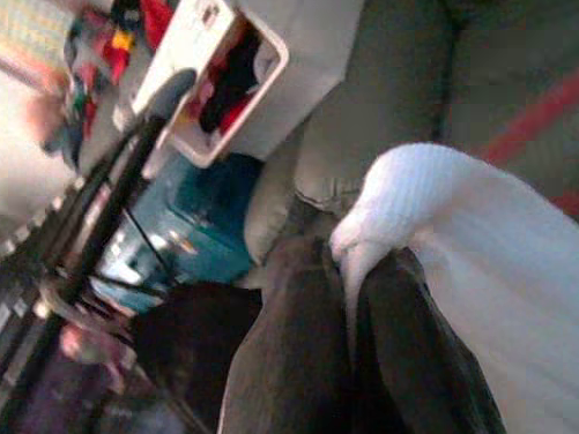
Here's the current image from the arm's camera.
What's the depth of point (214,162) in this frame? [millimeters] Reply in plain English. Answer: In this image, the depth of point (214,162) is roughly 968 millimeters.
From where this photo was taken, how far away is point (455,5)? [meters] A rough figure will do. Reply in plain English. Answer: The estimated depth of point (455,5) from the camera is 0.92 meters.
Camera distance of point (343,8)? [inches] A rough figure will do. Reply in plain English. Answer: The camera is separated from point (343,8) by 36 inches.
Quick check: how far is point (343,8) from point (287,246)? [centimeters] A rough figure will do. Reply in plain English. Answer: The 3D distance between point (343,8) and point (287,246) comes to 92 centimeters.
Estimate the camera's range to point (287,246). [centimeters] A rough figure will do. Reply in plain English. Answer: The distance between the lens and point (287,246) is 8 centimeters.
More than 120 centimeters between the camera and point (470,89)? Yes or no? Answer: No
